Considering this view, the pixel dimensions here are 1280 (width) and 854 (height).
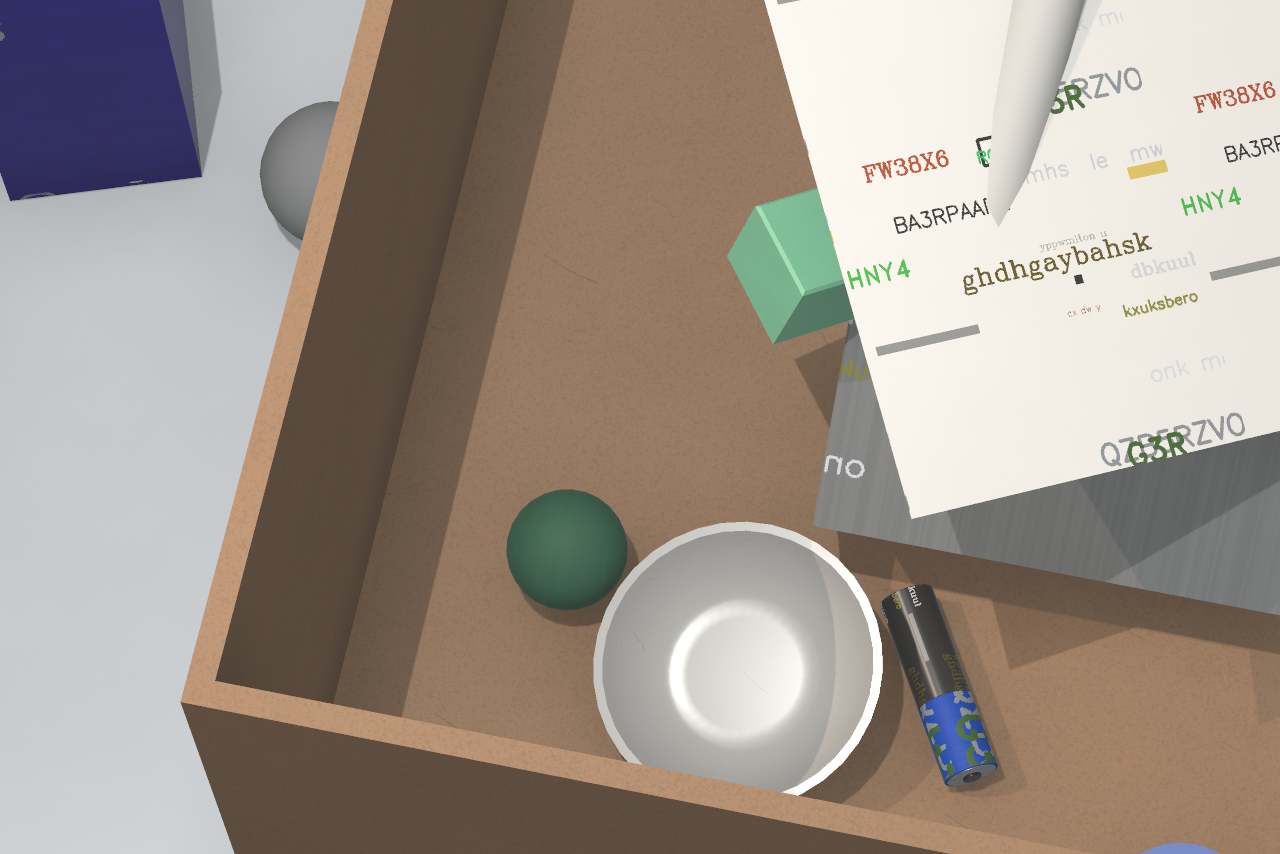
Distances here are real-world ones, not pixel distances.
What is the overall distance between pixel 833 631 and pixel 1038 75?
0.199 meters

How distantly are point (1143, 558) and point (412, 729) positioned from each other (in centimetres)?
29.9

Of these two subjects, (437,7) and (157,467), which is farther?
(157,467)

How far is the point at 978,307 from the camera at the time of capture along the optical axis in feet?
3.810

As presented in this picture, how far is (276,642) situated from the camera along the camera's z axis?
44.28 inches

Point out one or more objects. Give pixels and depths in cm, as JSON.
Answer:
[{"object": "bowl", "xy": [739, 659], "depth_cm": 125.7}, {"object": "cube", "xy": [791, 267], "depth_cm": 117.1}]

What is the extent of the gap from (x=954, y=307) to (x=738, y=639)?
158mm

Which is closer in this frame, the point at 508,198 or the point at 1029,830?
the point at 1029,830

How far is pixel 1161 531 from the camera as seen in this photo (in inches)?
48.09

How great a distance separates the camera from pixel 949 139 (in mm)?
1171

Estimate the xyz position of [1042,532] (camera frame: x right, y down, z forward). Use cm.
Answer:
(12.9, 3.4, 122.7)

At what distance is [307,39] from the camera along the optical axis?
1359 millimetres

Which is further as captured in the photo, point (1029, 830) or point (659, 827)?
point (1029, 830)

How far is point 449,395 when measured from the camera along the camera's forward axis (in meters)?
1.303

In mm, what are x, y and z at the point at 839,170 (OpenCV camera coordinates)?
(60, -78, 1160)

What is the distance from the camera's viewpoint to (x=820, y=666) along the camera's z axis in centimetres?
125.2

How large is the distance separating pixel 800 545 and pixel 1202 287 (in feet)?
0.525

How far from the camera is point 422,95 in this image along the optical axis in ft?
3.955
